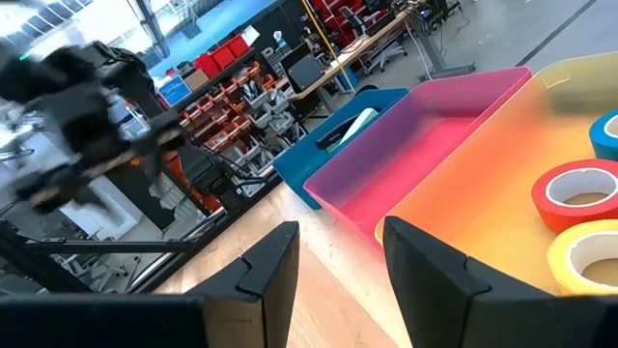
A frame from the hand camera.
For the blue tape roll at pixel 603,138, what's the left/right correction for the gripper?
Around 9.0 in right.
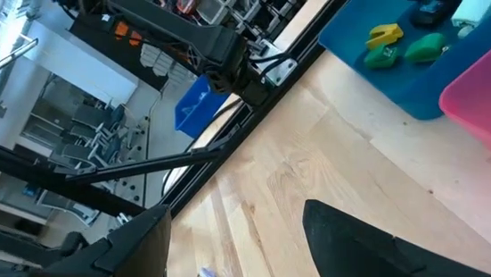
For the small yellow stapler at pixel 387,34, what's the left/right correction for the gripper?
Around 8.4 in right.
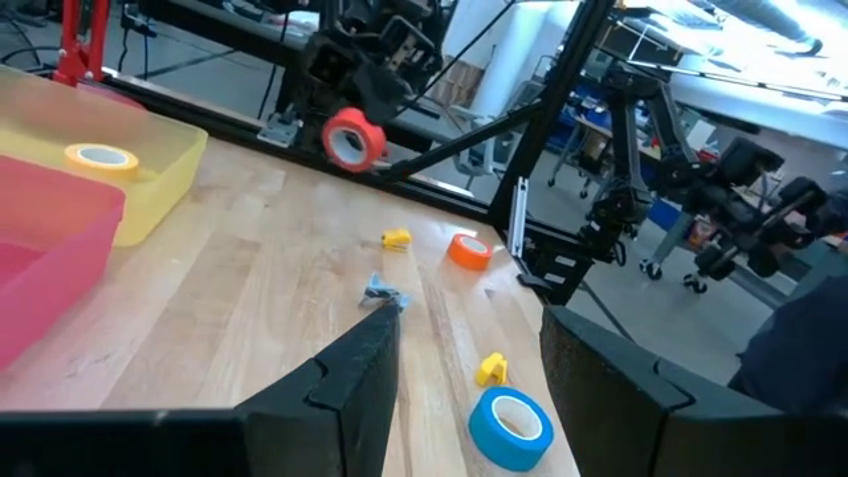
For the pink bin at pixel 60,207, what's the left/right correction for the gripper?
Around 11.3 in left.
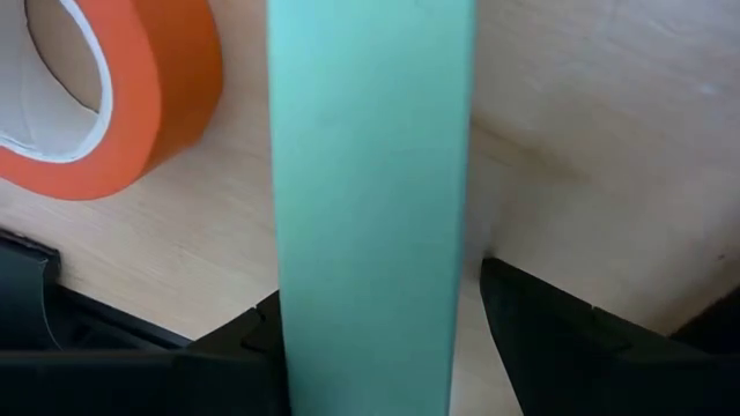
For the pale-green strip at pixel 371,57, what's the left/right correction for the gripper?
Around 0.4 in left.
